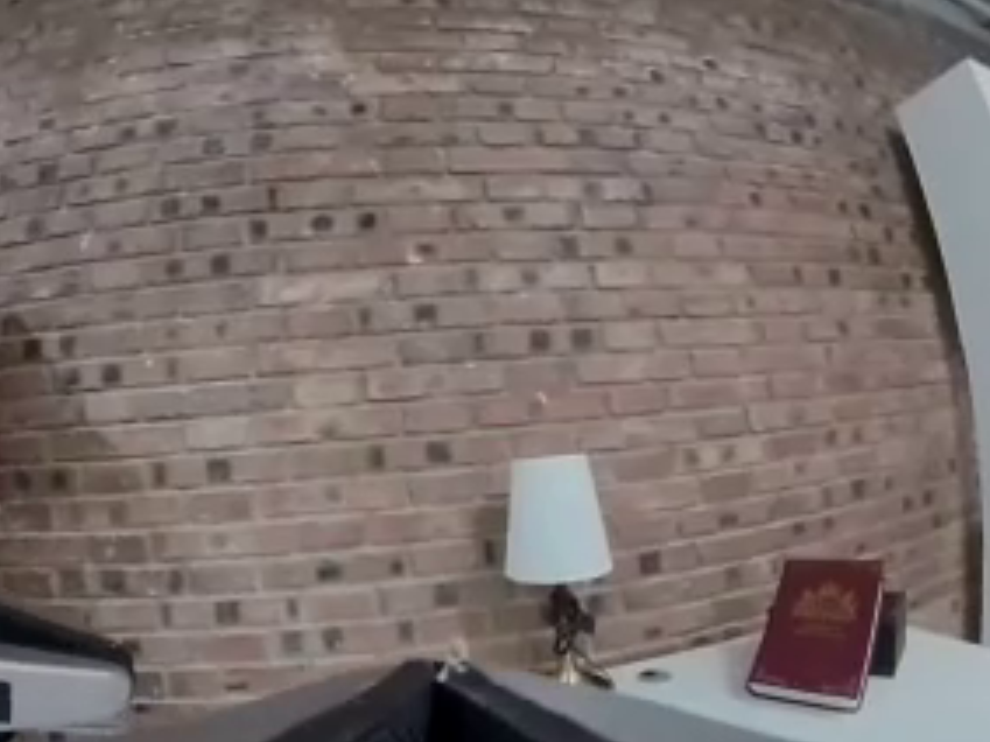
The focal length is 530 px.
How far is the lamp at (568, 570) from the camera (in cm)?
74.3
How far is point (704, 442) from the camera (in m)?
0.93
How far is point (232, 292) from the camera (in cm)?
86.5
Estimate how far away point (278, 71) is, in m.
0.92
